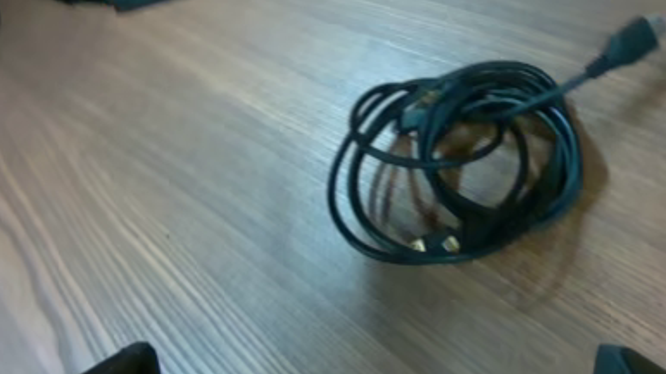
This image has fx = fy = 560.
### For this image, determine the depth of the surface at (584, 135). Report lengths in m. Just the number.
0.329

### In this picture, how far from the camera is the surface at (575, 171) in m? Just the number.
0.304

### Tell me how far into the scene the surface at (2, 30) sits, measured from the camera. Report lengths in m. Just the number.
0.775

